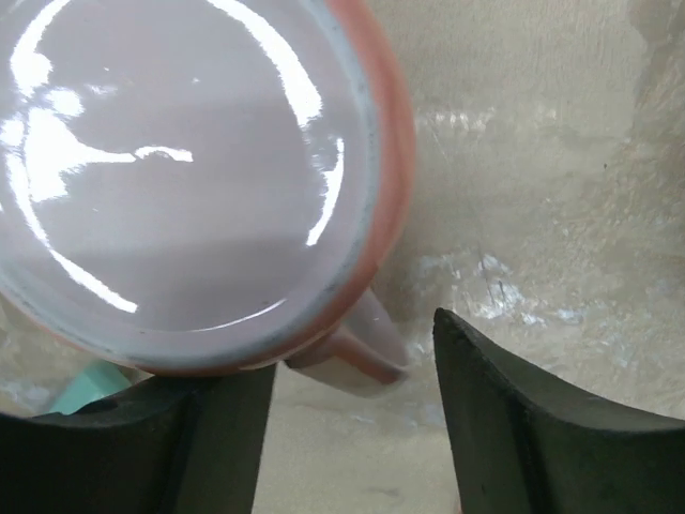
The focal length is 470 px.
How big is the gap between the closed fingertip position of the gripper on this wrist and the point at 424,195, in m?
0.057

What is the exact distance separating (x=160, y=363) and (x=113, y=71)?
54 mm

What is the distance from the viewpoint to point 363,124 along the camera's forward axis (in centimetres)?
8.6

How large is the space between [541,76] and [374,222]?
0.099 m

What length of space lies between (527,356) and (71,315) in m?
0.152

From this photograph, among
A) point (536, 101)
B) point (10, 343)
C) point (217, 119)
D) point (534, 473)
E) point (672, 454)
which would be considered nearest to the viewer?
point (672, 454)

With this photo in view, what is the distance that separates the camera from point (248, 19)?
83 mm

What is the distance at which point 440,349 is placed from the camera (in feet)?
0.457

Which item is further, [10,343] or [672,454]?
[10,343]

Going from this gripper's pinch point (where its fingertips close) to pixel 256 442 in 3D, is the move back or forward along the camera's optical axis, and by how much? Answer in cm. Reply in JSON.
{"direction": "back", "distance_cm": 2.7}

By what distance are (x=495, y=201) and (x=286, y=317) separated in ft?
0.332

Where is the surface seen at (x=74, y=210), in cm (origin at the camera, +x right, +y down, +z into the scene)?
(-5.0, -0.9, 8.7)

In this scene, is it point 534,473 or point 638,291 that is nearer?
point 534,473

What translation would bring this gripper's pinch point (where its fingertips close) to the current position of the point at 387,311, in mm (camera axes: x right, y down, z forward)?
(14, -8, 25)

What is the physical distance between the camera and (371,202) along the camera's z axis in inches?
3.51

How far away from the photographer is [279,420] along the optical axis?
186 mm

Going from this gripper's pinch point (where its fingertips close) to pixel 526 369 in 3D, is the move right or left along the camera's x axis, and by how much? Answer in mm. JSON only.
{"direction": "right", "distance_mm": 35}

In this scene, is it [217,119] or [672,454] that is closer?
[672,454]

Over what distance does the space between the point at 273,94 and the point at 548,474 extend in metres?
0.074

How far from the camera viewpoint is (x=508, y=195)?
0.526ft

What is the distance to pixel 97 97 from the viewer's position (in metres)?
0.085

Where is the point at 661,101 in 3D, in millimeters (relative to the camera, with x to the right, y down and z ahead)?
(107, -52, 151)

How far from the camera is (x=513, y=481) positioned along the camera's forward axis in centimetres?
7.3

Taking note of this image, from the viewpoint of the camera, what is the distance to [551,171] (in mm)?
158

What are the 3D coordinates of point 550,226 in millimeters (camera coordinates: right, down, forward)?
(74, -11, 163)

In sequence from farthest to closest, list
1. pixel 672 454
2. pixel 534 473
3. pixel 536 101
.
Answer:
pixel 536 101 → pixel 534 473 → pixel 672 454

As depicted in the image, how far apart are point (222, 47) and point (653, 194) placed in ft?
0.497
